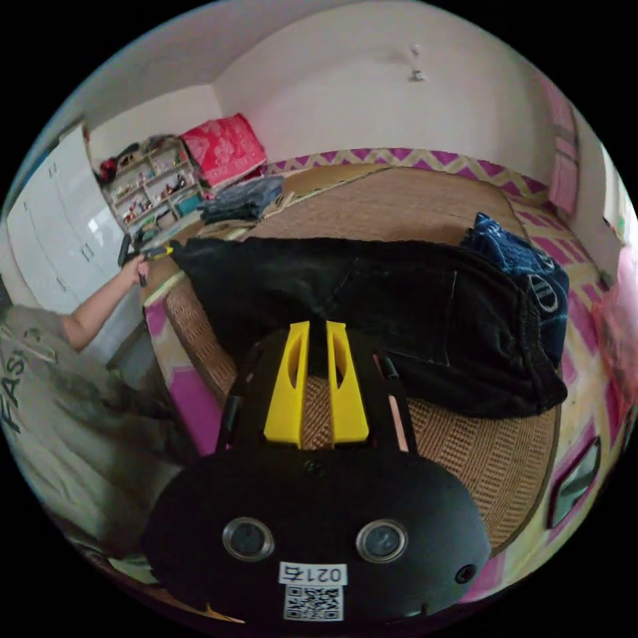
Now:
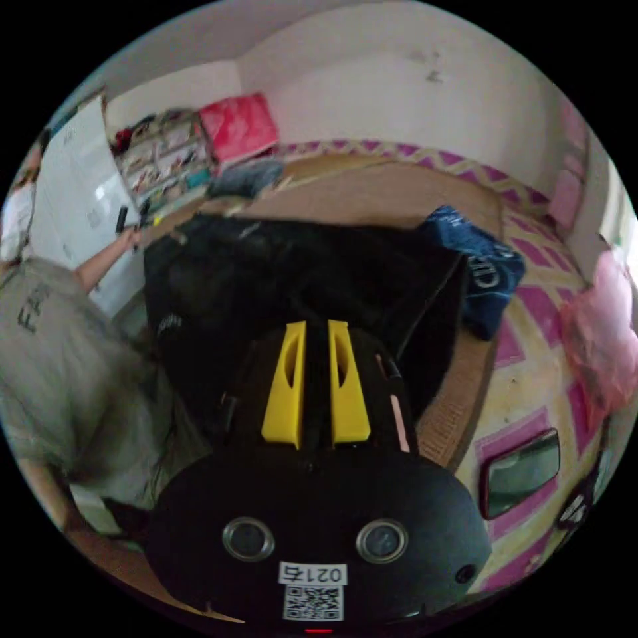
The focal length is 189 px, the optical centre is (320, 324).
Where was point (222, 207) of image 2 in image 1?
[222, 230]
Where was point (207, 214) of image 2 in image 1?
[206, 238]
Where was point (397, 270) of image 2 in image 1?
[472, 303]
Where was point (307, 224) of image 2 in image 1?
[334, 245]
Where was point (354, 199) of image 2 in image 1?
[373, 212]
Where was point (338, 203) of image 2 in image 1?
[357, 217]
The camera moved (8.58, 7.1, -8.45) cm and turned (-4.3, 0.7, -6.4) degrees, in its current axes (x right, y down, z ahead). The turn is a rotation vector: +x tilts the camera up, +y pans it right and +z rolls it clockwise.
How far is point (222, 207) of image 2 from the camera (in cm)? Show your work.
In image 1: (222, 230)
Lens distortion: too large to triangulate
Estimated depth ≈ 70.7 cm
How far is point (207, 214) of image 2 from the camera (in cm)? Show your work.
In image 1: (206, 238)
Lens distortion: too large to triangulate
Estimated depth ≈ 70.8 cm
